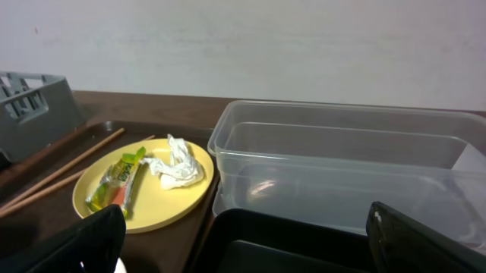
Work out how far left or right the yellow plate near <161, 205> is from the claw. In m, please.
0.105m left
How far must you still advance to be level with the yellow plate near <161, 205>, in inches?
roughly 7.1in
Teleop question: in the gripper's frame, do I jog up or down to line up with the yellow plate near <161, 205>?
down
